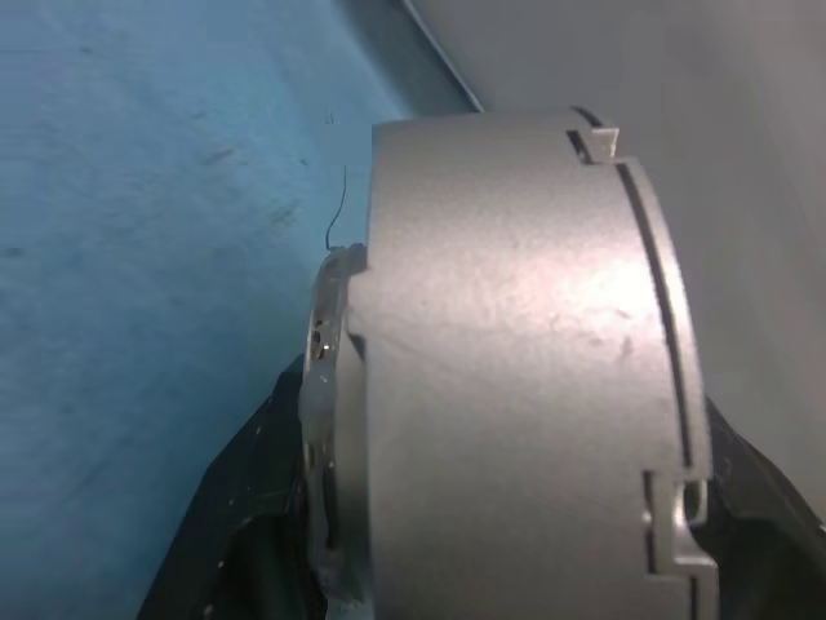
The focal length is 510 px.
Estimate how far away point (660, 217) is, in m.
0.064
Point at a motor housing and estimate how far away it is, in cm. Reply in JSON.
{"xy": [516, 373], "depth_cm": 5.7}
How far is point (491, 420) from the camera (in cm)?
5.6
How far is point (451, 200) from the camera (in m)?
0.065
